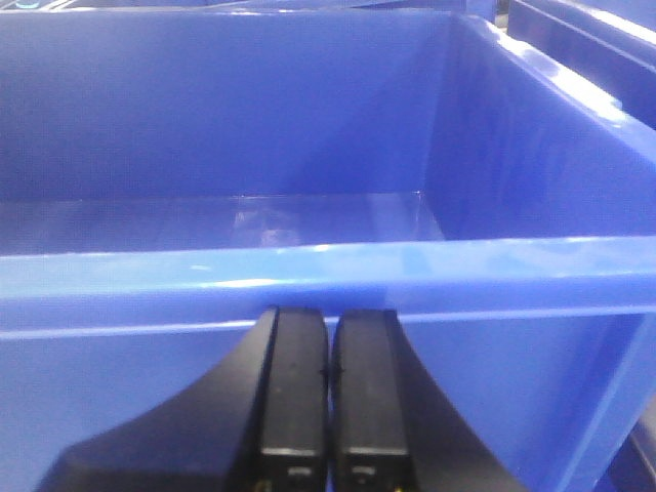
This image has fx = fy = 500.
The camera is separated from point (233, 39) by 16 inches.
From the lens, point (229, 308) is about 5 inches away.
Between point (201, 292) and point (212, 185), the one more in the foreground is point (201, 292).
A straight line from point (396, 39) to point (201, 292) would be 13 inches long.
